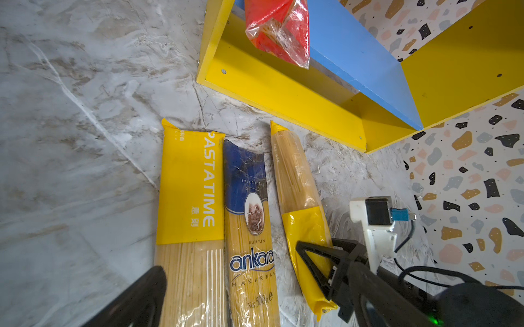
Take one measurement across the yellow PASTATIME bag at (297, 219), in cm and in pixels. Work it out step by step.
Physical span ≈ 6.8 cm
Opposite edges: (283, 223), (324, 214)
Span in pixels = sqrt((324 - 283)^2 + (223 - 214)^2) = 42 px
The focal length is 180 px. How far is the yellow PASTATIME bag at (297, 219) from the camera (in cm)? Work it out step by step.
Distance = focal length * physical span / span in pixels = 180 * 6.8 / 42 = 29.1 cm
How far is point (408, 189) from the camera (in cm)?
64.5
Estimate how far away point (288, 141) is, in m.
0.324
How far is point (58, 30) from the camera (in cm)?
22.8
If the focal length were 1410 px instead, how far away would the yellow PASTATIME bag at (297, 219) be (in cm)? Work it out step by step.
Distance = focal length * physical span / span in pixels = 1410 * 6.8 / 42 = 228.3 cm
